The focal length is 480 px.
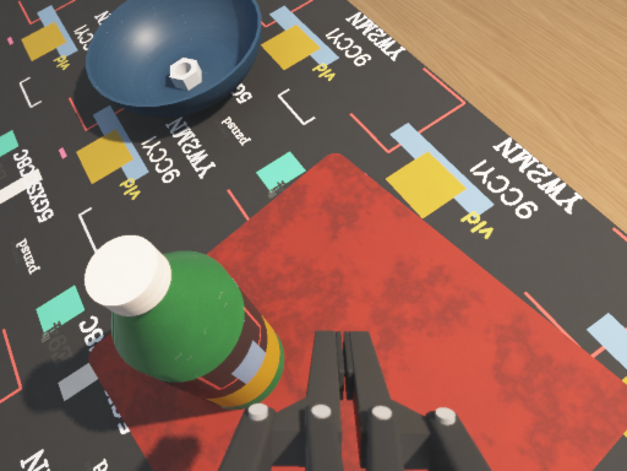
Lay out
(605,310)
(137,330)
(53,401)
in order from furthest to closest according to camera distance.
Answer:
(53,401) → (605,310) → (137,330)

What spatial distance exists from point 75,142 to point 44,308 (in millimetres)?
164

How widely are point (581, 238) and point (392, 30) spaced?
1201 millimetres

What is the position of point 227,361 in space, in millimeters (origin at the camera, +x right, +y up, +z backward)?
(-42, -62, -234)

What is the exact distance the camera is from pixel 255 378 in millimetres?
277

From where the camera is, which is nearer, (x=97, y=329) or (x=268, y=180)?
(x=97, y=329)

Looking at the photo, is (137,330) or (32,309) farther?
(32,309)

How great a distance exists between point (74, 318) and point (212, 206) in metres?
0.135

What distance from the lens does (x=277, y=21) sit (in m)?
0.484

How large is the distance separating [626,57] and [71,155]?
4.312ft

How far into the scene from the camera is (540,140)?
1.127 m

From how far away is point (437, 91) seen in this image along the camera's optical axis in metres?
0.410

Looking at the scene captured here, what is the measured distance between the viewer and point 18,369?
35.1 centimetres

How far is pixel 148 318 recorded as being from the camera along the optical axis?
0.198 m

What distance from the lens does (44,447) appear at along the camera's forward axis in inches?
12.68

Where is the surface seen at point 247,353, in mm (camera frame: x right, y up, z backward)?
(-34, -62, -252)

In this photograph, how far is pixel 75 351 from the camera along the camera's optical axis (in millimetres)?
351
